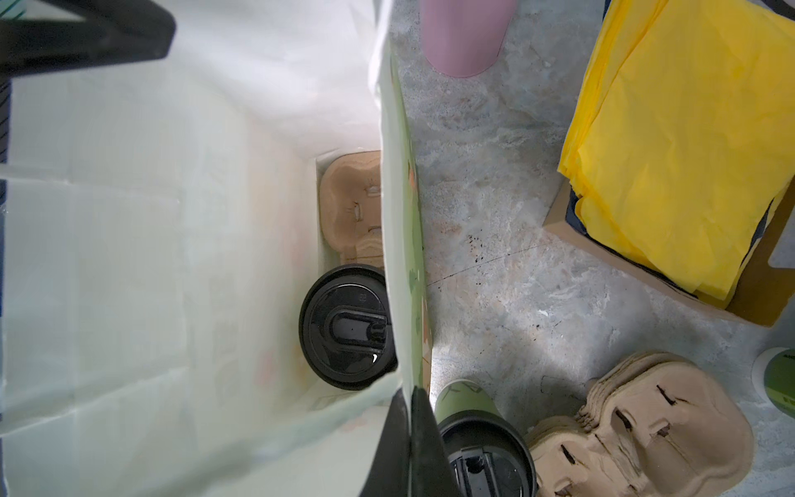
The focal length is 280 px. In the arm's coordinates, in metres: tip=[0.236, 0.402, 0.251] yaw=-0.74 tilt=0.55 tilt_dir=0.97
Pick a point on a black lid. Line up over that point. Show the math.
Black lid: pixel (487, 452)
Spot straight below the gripper: (422, 306)
Error right in the image ≈ 0.049 m
Error up in the image ≈ -0.082 m
Image right, in the arm's axes = (cos(yaw), sin(yaw)) = (cos(-0.74), sin(-0.74)) = (0.738, -0.674)
Image up, in the arm's axes = (-sin(yaw), cos(yaw)) = (0.674, 0.738)
Move = error right * image right + error up * image up = 0.049 * (0.738, -0.674) + (-0.082) * (0.674, 0.738) = (-0.019, -0.094) m
Target = tip + move = (0.236, 0.402) + (-0.019, -0.094) = (0.217, 0.308) m
Distance to move = sqrt((-0.019)^2 + (-0.094)^2) = 0.096 m
Lined up to begin with (within 0.02 m)? 0.096 >= 0.02, so no
